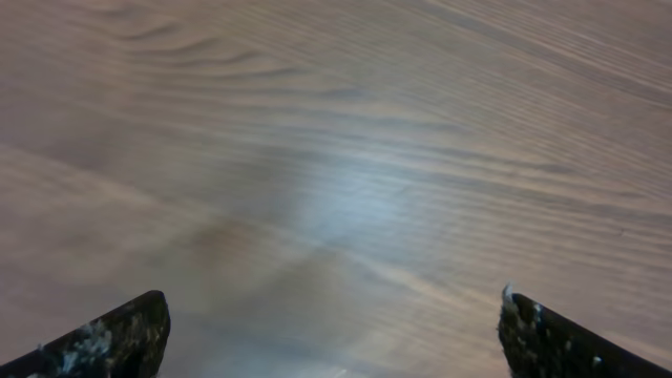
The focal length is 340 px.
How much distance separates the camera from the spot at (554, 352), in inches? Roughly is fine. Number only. 3
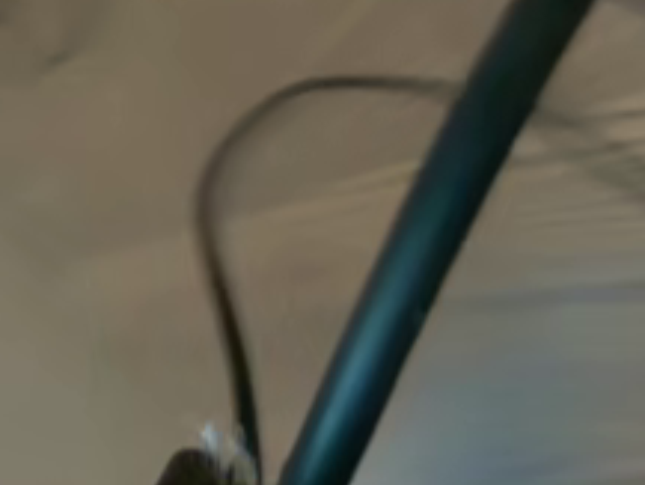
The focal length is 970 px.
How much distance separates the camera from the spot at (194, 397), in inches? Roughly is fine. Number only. 40
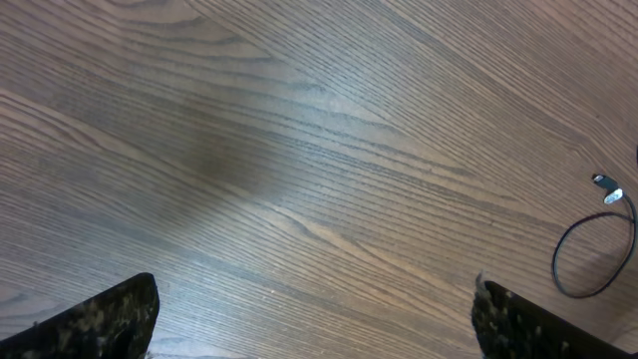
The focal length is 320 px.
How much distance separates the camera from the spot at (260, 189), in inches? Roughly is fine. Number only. 12
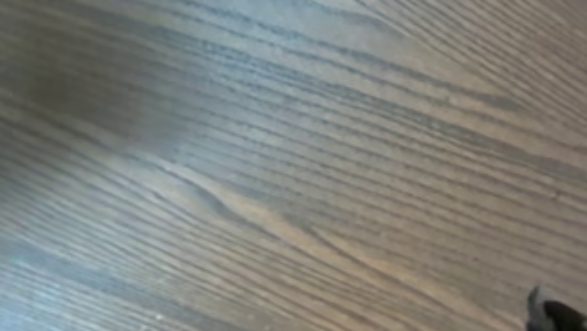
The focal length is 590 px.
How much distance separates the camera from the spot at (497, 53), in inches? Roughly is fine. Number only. 14
